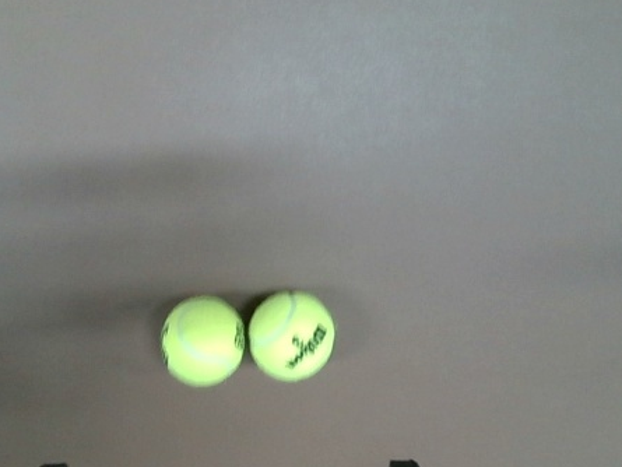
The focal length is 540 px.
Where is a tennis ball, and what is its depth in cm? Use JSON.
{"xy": [292, 326], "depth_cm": 40.6}
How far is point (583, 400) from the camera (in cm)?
50.2
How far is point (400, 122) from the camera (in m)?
0.427
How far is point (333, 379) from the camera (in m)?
0.485
